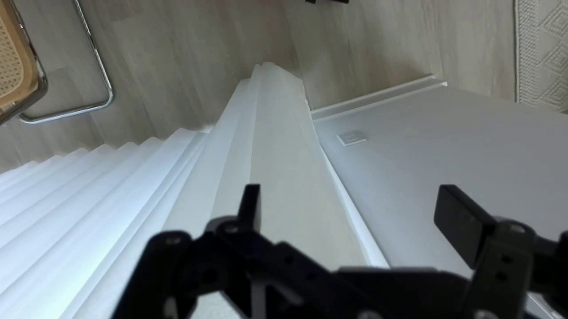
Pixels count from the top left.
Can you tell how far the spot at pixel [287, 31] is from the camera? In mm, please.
About 1381 millimetres from the camera.

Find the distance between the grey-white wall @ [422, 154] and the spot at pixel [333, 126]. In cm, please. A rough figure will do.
roughly 46 centimetres

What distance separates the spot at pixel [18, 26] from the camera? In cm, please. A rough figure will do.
Maybe 90 centimetres.

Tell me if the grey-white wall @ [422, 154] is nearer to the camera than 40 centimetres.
nope

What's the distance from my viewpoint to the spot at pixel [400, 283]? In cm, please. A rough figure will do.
I'd estimate 9 centimetres.

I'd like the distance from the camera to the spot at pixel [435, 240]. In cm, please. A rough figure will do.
It's about 53 centimetres away.

